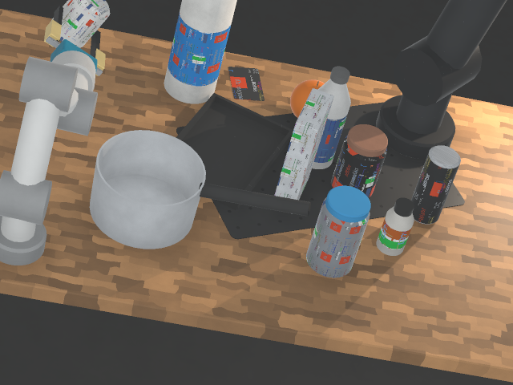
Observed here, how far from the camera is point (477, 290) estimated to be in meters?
2.695

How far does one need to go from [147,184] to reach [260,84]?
352mm

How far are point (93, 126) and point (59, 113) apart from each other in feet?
1.024

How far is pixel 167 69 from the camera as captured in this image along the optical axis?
9.469 feet

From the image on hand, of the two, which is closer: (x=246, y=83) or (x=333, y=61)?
(x=246, y=83)

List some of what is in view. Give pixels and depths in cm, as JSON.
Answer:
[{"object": "jar", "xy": [361, 159], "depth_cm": 271.3}, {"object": "card", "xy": [246, 83], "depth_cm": 295.0}]

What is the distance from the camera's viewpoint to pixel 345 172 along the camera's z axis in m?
2.745

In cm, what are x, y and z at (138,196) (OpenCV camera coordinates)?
(-18.7, 0.7, 268.5)

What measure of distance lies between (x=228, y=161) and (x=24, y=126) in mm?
437

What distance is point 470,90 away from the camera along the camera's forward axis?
4.477 metres

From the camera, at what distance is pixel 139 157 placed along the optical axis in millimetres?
2698

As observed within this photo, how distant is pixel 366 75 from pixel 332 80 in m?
1.721

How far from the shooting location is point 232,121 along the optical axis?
2.864 m

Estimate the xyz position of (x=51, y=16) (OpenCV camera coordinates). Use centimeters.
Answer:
(-52.3, -44.9, 434.0)

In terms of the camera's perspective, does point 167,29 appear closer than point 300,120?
No

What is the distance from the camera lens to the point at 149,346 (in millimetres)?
3602

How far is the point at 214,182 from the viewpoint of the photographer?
9.007 ft

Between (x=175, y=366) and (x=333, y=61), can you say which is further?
(x=333, y=61)
